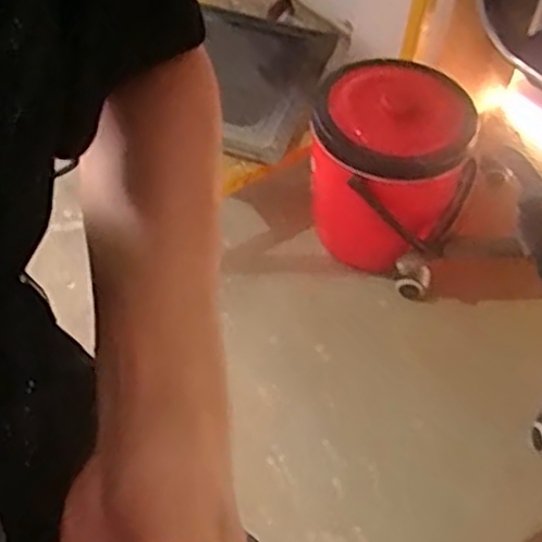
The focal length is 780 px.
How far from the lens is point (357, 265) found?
1.29 metres

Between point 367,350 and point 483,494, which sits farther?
point 367,350

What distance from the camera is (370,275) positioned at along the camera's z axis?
128.3 centimetres

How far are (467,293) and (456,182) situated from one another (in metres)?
0.18

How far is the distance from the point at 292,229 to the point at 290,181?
0.272 feet

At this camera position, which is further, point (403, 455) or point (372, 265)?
point (372, 265)

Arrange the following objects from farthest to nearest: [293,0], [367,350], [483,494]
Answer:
[293,0] > [367,350] > [483,494]

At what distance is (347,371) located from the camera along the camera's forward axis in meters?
1.18

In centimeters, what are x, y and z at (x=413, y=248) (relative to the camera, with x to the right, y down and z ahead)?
(21.7, -3.4, 119.4)

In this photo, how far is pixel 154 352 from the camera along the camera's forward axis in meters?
0.29

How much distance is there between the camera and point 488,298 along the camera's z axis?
1229 millimetres

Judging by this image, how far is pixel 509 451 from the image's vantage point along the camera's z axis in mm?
1108

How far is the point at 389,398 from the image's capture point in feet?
3.76

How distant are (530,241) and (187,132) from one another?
671 mm

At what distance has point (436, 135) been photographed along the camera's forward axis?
43.46 inches

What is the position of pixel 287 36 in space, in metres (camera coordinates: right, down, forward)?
(0.031, -0.435, 1.432)

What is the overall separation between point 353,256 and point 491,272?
0.22 meters

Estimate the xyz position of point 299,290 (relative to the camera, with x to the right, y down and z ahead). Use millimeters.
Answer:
(47, 31, 1268)

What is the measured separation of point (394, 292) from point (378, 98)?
1.035ft

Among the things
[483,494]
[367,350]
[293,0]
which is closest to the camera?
[483,494]

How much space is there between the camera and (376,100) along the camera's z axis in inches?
45.19

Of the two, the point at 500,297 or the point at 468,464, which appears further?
the point at 500,297

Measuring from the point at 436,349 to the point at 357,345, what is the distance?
12.1 centimetres
